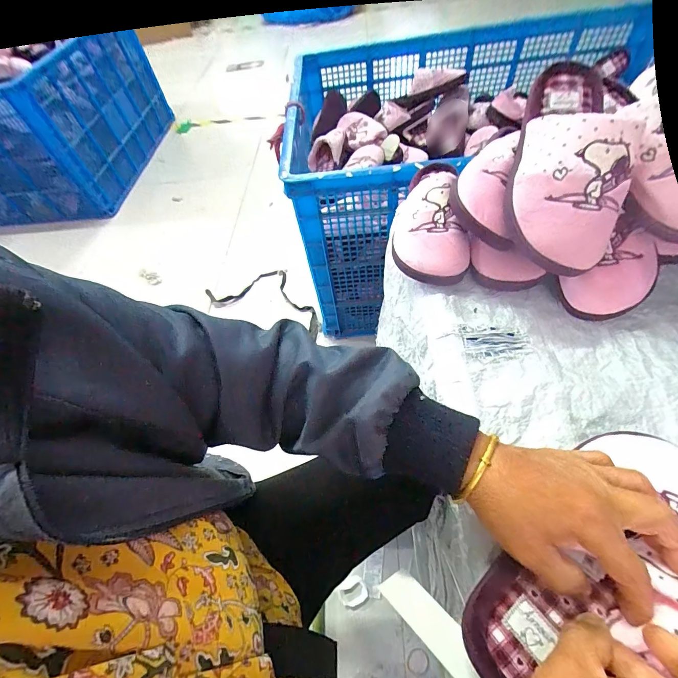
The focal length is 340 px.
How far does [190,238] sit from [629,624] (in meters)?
1.671

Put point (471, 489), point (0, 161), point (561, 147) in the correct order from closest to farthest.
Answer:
point (471, 489) < point (561, 147) < point (0, 161)

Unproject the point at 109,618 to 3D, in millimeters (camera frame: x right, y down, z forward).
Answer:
(-99, 120, 148)

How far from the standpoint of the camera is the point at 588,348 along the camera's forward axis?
38.7 centimetres

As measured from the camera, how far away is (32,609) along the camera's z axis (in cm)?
12.8

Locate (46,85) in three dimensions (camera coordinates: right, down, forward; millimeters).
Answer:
(-1071, -930, 1259)

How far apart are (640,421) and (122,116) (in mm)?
2071

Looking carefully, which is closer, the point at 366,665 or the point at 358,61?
the point at 366,665

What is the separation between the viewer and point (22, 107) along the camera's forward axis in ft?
3.737

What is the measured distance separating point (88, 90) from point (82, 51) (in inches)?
4.84

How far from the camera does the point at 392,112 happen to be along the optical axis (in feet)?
3.260

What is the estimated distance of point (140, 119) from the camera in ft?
5.222

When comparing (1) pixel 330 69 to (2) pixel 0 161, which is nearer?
(1) pixel 330 69

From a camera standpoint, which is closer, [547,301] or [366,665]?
[547,301]

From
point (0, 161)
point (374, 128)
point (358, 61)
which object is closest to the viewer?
point (374, 128)

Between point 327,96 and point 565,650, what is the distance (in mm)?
1371

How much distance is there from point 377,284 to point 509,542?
70.2 cm

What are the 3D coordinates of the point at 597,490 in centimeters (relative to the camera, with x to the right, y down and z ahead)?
(18.1, 10.6, 24.0)

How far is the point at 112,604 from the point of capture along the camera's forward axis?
15.3 cm

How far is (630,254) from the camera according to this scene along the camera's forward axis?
0.375m

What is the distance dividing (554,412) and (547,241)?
174 mm

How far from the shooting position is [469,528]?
1.018 feet

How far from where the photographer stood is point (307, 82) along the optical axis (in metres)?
0.974
